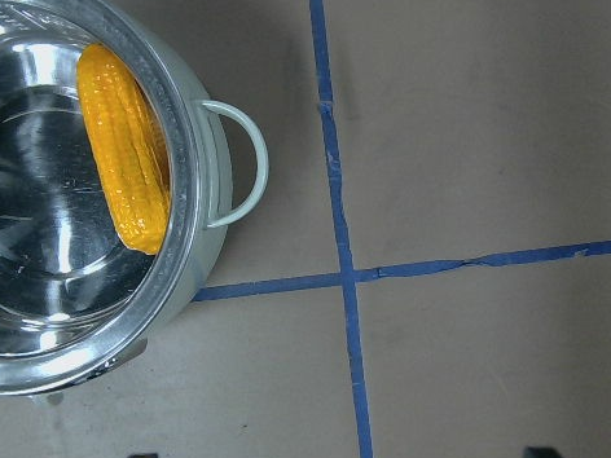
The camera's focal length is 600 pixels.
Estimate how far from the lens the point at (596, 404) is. 463 mm
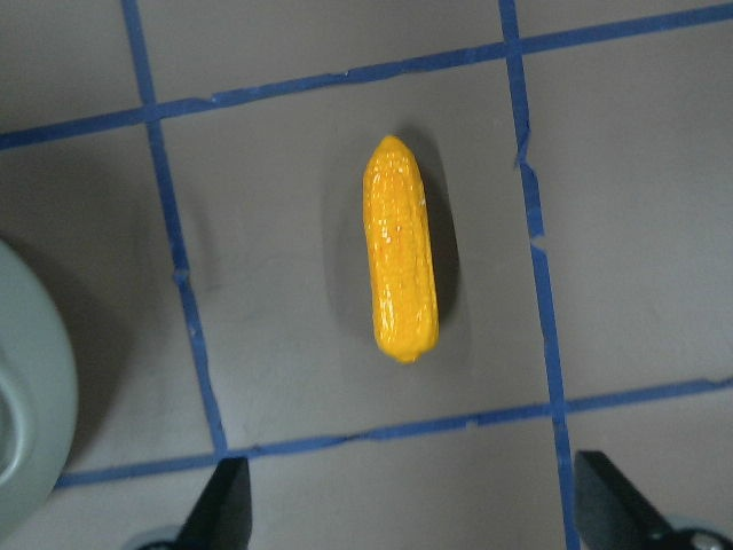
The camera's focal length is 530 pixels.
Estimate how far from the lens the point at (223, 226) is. 350 mm
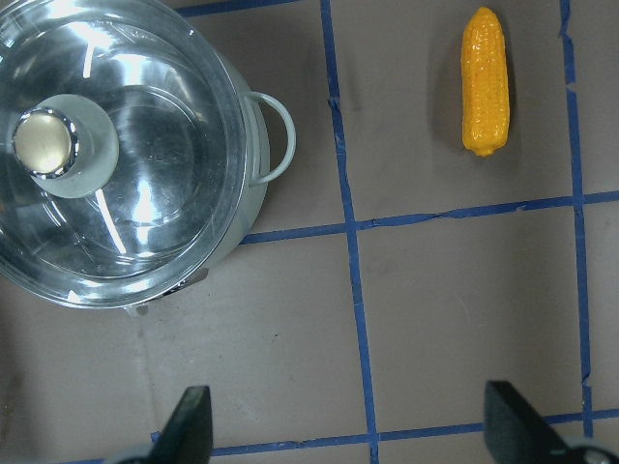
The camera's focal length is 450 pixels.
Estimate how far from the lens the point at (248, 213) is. 400 mm
